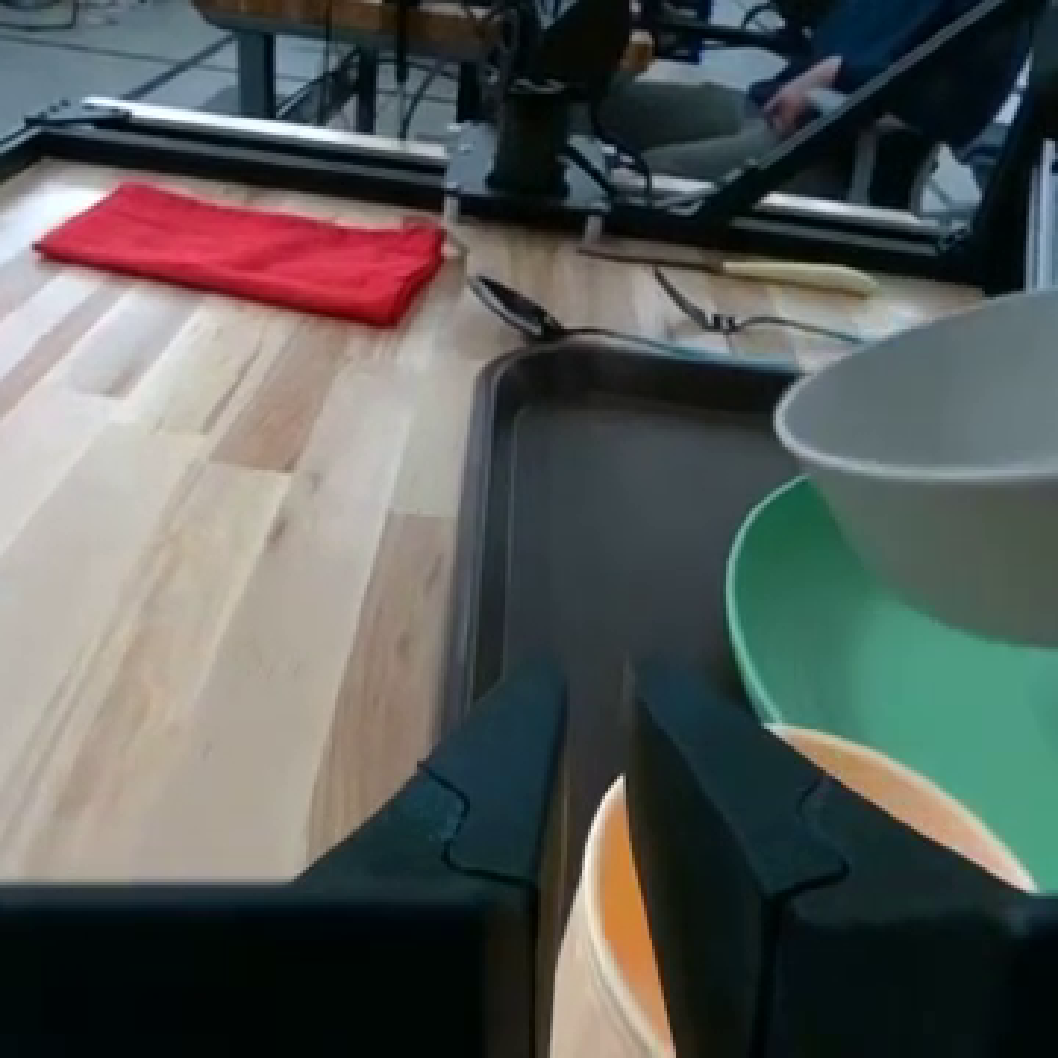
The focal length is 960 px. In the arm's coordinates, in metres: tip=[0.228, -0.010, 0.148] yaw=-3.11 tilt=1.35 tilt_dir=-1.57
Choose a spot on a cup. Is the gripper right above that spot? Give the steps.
Cup: at (606, 1000)
Where the gripper would land: below the image
Error right in the image ≈ 0.012 m
Error up in the image ≈ 0.010 m
Image right, in the arm's axes = (cos(yaw), sin(yaw)) = (cos(-3.11), sin(-3.11)) = (-1.000, -0.032)
Image up, in the arm's axes = (-sin(yaw), cos(yaw)) = (0.032, -1.000)
Move = error right * image right + error up * image up = 0.012 * (-1.000, -0.032) + 0.010 * (0.032, -1.000) = (-0.012, -0.010) m
Target = tip + move = (0.228, -0.010) + (-0.012, -0.010) = (0.216, -0.020) m
Distance to move = sqrt((-0.012)^2 + (-0.010)^2) = 0.016 m
Lined up (within 0.02 m)? 0.016 < 0.02, so yes
